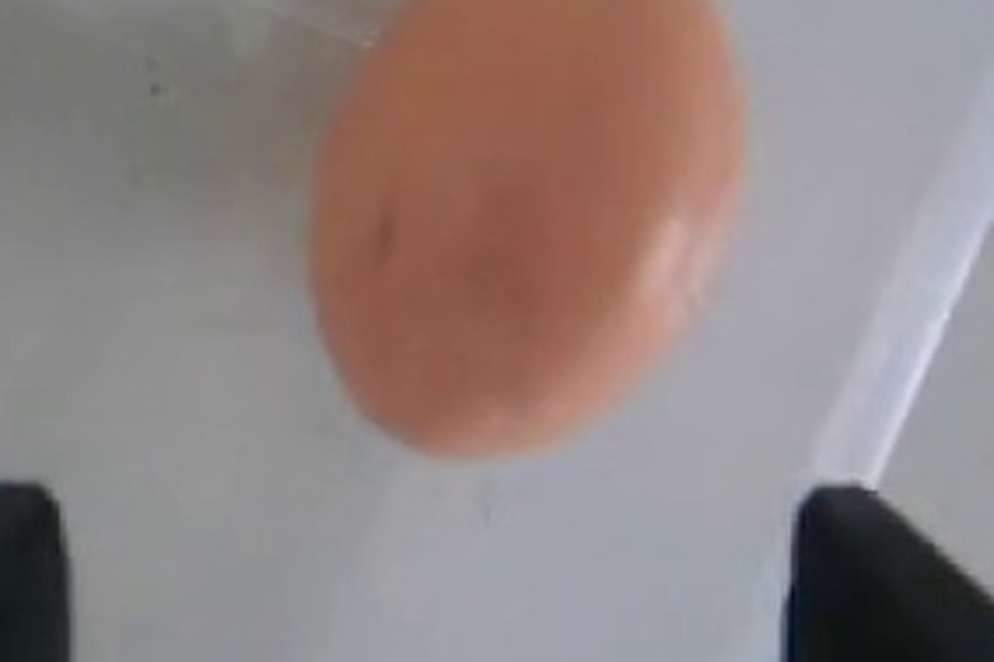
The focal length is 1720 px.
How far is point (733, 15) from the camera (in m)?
0.211
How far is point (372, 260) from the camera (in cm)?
16.4
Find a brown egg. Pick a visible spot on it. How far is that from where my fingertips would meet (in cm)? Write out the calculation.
Where the fingertips would meet: at (444, 601), depth ≈ 12.0 cm
Brown egg: at (533, 159), depth ≈ 16.0 cm
Forward = object depth − fingertip depth = 16.0 − 12.0 = 4.0 cm
Right of the fingertips ≈ 0.8 cm
Down from the fingertips ≈ -3.0 cm
Distance = √(forward² + right² + down²) = √(4.0² + 0.8² + (-3.0)²) = 5.1 cm
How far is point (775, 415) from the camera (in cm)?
22.1
